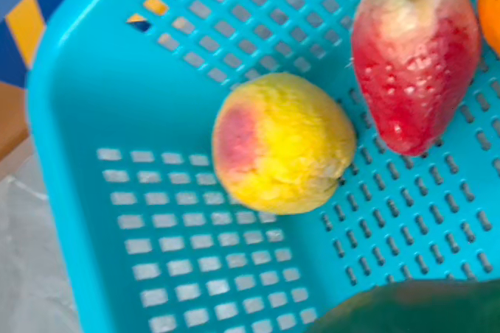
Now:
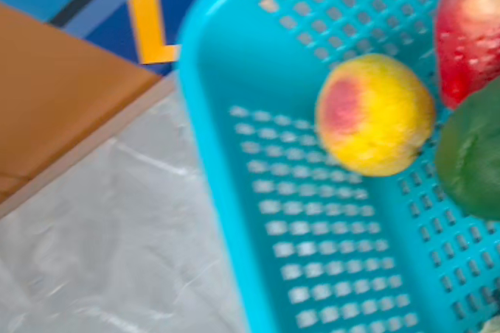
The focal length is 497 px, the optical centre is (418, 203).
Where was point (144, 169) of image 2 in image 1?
[45, 210]
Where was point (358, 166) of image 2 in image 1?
[263, 206]
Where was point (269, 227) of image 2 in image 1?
[146, 296]
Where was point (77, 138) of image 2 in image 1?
out of view
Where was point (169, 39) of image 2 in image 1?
hidden
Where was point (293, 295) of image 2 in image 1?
out of view
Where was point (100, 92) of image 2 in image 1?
out of view
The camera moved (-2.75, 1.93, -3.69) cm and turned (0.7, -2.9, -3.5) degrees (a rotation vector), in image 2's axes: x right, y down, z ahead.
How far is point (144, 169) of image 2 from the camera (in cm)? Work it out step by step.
Match in image 1: (45, 210)
Lens distortion: small
With the camera's turn undone = (45, 210) rotated by (-0.7, 2.9, 3.5) degrees = (83, 194)
Shift in x = 83 - 144 = -61 px
Pixels from centre = 83 - 418 = -335 px
Depth = (focal length × move right - pixels from centre × move ahead) / shift = (497 × (-2.75) - (-335) × (-3.69)) / (-61) = (-1366.75 - 1236.15) / (-61) = -2602.9 / (-61) = 42.7 cm
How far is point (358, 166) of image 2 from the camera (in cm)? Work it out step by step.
Match in image 1: (263, 206)
Lens distortion: small
With the camera's turn undone = (263, 206) rotated by (-0.7, 2.9, 3.5) degrees = (290, 203)
Shift in x = 290 - 358 = -68 px
Pixels from centre = 290 - 418 = -128 px
Depth = (focal length × move right - pixels from centre × move ahead) / shift = (497 × (-2.75) - (-128) × (-3.69)) / (-68) = (-1366.75 - 472.32) / (-68) = -1839.07 / (-68) = 27.0 cm
